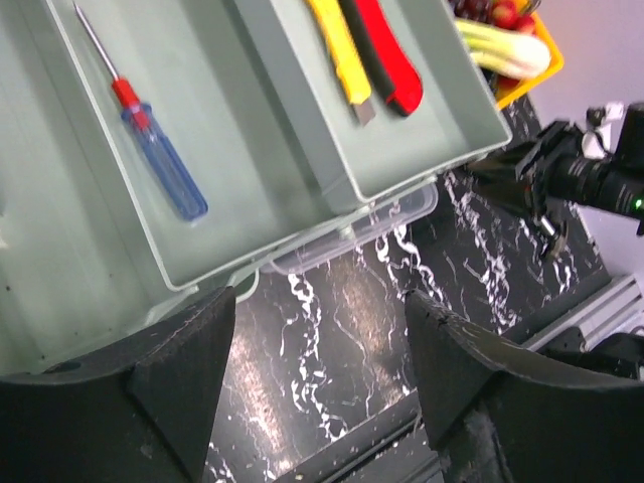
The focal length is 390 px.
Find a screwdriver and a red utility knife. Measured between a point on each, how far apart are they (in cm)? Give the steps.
Screwdriver: pixel (157, 148), depth ≈ 29.8 cm
Red utility knife: pixel (396, 81), depth ≈ 31.5 cm
Offset across the image ≈ 19.5 cm
Depth offset = 31.5 − 29.8 = 1.7 cm
Total distance = √(offset across the image² + depth offset²) = √(19.5² + 1.7²) = 19.6 cm
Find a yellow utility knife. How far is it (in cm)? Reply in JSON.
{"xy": [349, 70], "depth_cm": 30.7}
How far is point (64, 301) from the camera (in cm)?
37.2
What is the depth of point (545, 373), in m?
0.070
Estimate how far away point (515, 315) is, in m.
0.607
